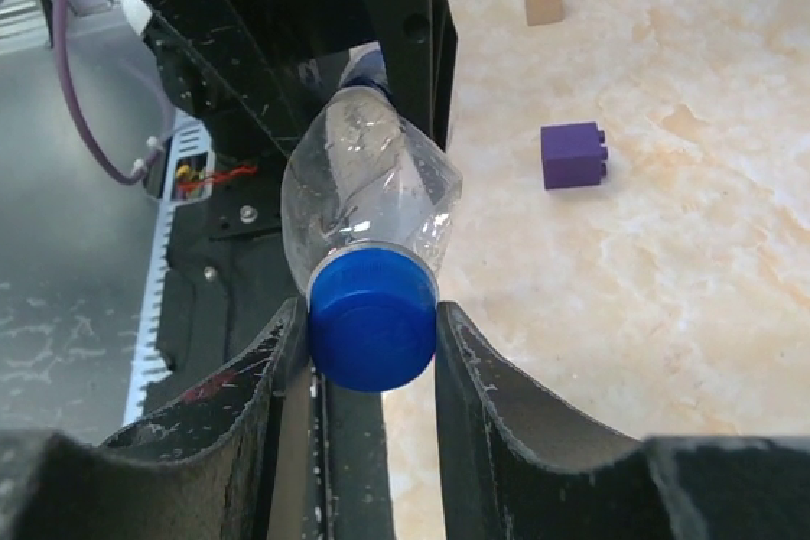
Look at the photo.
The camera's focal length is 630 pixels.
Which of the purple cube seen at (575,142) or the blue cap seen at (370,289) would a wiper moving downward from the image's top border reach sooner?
the purple cube
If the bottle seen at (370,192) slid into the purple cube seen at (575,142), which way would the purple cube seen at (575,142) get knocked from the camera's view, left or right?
right
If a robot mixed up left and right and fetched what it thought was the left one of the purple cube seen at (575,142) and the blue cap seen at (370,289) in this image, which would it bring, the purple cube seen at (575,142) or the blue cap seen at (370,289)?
the purple cube
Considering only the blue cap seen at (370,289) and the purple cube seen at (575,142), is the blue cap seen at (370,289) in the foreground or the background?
the foreground
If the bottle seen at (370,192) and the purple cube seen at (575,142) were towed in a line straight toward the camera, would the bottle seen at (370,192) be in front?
yes
